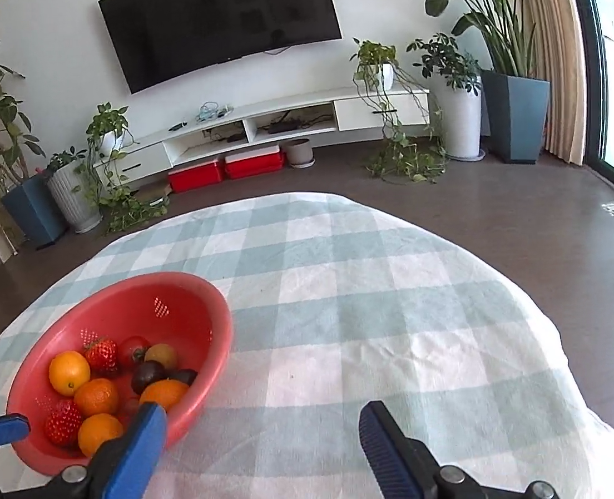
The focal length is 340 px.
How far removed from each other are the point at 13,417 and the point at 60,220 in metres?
2.641

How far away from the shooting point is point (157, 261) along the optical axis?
0.411 m

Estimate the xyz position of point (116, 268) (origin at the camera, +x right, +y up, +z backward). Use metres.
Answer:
(-0.262, -0.018, -0.421)

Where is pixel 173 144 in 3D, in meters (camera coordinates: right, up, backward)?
(-0.793, 0.681, -1.944)

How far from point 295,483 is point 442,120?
2030mm

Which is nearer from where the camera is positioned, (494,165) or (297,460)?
(297,460)

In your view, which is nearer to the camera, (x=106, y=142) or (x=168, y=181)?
(x=106, y=142)

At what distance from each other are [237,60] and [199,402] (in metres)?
2.182

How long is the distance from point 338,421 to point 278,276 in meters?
0.170

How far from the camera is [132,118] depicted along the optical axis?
1.986 meters

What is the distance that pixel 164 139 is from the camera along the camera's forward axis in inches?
72.13

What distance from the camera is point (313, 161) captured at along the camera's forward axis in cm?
211.3

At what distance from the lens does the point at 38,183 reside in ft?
6.185

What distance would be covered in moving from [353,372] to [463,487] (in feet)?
0.551

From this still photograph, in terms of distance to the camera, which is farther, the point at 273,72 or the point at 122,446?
the point at 273,72

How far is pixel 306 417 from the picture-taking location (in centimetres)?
19.9

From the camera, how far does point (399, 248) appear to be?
34.6cm

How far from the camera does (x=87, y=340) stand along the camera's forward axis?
0.256m

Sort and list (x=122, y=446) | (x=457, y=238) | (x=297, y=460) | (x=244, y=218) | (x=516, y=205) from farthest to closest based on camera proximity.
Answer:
(x=516, y=205), (x=457, y=238), (x=244, y=218), (x=297, y=460), (x=122, y=446)

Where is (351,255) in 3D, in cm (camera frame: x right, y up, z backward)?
(4.5, -0.6, -34.7)

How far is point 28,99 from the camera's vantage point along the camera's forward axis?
1.737 metres

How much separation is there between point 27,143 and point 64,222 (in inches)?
28.24

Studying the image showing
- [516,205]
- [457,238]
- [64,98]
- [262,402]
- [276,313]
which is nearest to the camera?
[262,402]
